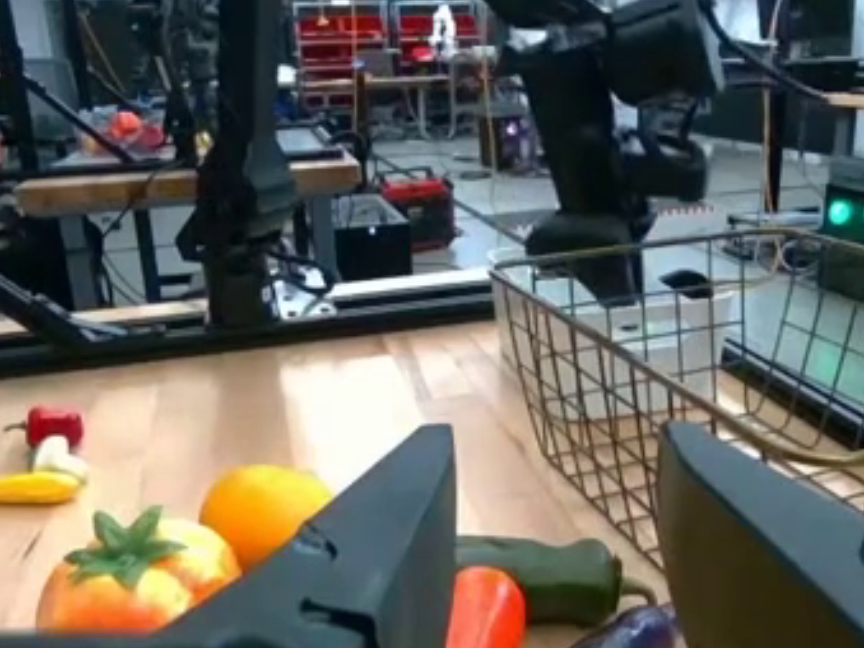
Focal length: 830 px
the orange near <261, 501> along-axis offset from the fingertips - 0.253m
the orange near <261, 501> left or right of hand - left
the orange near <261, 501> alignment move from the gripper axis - left by 0.117m; down by 0.163m
